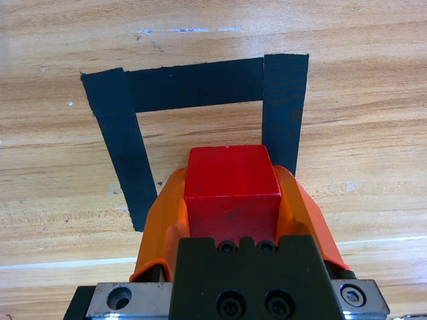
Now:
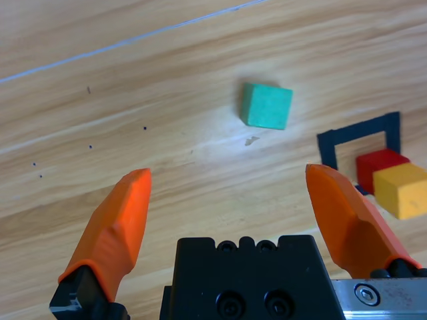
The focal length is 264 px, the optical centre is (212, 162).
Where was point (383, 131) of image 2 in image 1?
[261, 103]
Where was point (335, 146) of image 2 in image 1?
[137, 114]
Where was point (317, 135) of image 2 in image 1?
[84, 78]
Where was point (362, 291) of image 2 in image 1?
on the gripper
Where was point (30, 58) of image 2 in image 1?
out of view
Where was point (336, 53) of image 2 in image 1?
out of view
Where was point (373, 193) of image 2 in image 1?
hidden
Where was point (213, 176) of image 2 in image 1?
out of view
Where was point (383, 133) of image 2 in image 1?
[261, 105]
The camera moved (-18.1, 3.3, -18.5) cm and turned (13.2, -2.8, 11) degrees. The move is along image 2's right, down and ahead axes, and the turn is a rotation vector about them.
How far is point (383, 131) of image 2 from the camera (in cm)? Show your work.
Match in image 1: (261, 103)
Lens distortion: small
Without the rotation = (261, 103) rotated by (-13.2, 2.8, -11) degrees = (267, 155)
Disparity in x = 267 - 383 = -116 px
Pixels from centre = 267 - 212 = 55 px
Depth = (focal length * move right - pixels from centre * move ahead) / disparity = (264 * (-18.1) - 55 * (-18.5)) / (-116) = (-4778.4 - (-1017.5)) / (-116) = -3760.9 / (-116) = 32.4 cm
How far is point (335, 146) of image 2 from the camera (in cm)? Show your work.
Match in image 1: (137, 114)
Lens distortion: small
Without the rotation = (137, 114) rotated by (-13.2, 2.8, -11) degrees = (150, 189)
Disparity in x = 150 - 335 = -185 px
Pixels from centre = 150 - 212 = -62 px
Depth = (focal length * move right - pixels from centre * move ahead) / disparity = (264 * (-18.1) - (-62) * (-18.5)) / (-185) = (-4778.4 - 1147) / (-185) = -5925.4 / (-185) = 32.0 cm
